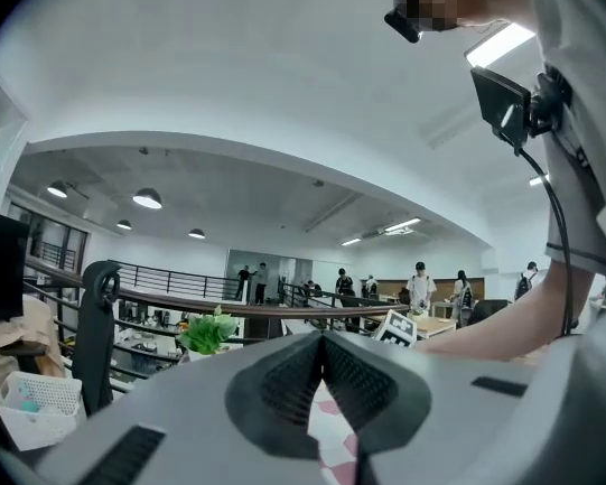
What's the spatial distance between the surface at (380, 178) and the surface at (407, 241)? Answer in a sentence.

Measured point to point, the surface at (380, 178) and the surface at (407, 241) are 4.56 meters apart.

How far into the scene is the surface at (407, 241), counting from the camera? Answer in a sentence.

Seen from the camera, the surface at (407, 241) lies at a depth of 5.11 meters.

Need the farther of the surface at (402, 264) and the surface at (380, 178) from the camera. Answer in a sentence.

Between the surface at (402, 264) and the surface at (380, 178), the more distant from the lens is the surface at (402, 264).

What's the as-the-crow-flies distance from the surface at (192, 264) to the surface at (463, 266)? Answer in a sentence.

Measured point to point, the surface at (192, 264) and the surface at (463, 266) are 8.67 meters apart.

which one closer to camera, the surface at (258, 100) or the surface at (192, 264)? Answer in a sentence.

Between the surface at (258, 100) and the surface at (192, 264), the one closer to the camera is the surface at (258, 100).

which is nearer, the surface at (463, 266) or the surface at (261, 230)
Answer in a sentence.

In this photo, of the surface at (463, 266) and the surface at (261, 230), the one closer to the camera is the surface at (463, 266).

